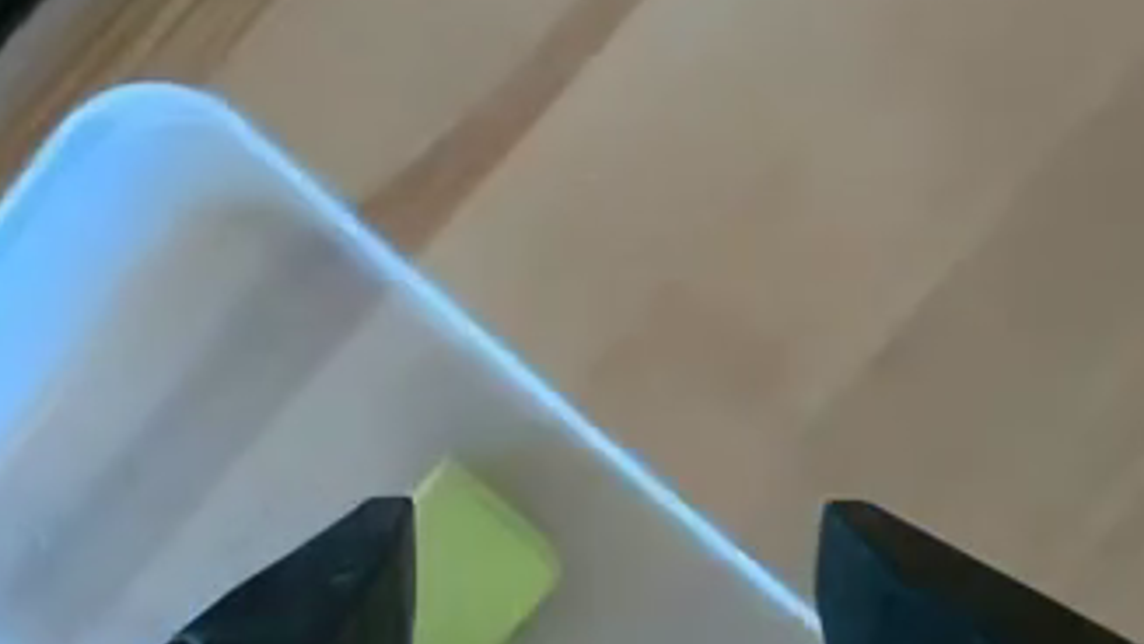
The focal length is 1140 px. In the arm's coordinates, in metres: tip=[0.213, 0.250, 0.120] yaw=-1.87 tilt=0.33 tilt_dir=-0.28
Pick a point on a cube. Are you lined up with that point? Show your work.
Cube: at (481, 547)
Spot straight below the gripper: (585, 439)
Error right in the image ≈ -0.021 m
Error up in the image ≈ -0.018 m
Image right, in the arm's axes = (cos(yaw), sin(yaw)) = (cos(-1.87), sin(-1.87)) = (-0.295, -0.956)
Image up, in the arm's axes = (-sin(yaw), cos(yaw)) = (0.956, -0.295)
Move = error right × image right + error up × image up = -0.021 × (-0.295, -0.956) + (-0.018) × (0.956, -0.295) = (-0.011, 0.025) m
Goal = tip + move = (0.213, 0.250) + (-0.011, 0.025) = (0.202, 0.275) m
Length of the move = √((-0.011)² + 0.025²) = 0.027 m
Lined up (within 0.02 m)? 0.027 ≥ 0.02, so no
